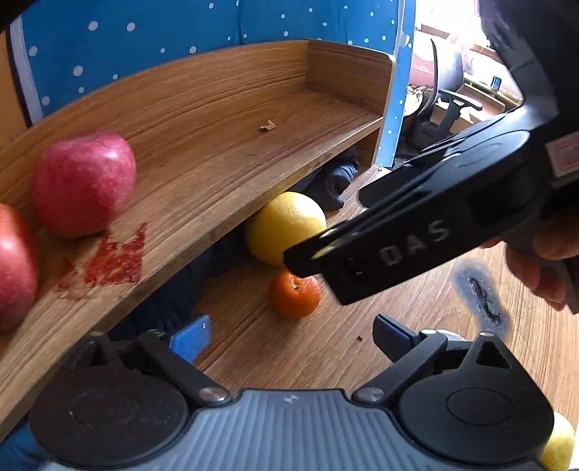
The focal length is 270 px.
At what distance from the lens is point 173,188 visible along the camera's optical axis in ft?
0.519

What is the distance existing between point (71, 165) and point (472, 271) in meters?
0.308

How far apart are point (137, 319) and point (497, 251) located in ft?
1.081

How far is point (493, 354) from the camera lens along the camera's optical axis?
70 mm

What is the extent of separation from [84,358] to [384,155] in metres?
0.510

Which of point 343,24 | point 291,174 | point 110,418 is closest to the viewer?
point 110,418

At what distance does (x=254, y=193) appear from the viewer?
161mm

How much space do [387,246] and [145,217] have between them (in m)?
0.133

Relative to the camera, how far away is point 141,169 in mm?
169

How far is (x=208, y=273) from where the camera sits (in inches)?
7.36

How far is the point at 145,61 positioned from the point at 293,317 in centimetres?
21.6

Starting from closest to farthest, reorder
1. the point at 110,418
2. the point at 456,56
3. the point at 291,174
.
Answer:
1. the point at 110,418
2. the point at 291,174
3. the point at 456,56

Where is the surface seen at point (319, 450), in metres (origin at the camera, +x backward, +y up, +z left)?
(-0.041, -0.038, -0.005)

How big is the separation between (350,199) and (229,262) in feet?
0.455

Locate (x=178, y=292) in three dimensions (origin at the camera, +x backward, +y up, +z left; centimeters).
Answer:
(-15.7, -2.6, 7.1)

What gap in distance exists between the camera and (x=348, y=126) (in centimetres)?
22.9

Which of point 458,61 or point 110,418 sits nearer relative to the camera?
point 110,418

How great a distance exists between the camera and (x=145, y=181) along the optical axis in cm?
16.2

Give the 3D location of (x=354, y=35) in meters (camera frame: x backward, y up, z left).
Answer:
(-0.253, 0.273, -0.080)

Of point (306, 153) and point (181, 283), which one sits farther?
point (306, 153)

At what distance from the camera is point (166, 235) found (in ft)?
0.444

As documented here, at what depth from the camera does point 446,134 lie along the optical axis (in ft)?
3.651

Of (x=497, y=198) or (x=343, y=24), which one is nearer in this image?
(x=497, y=198)
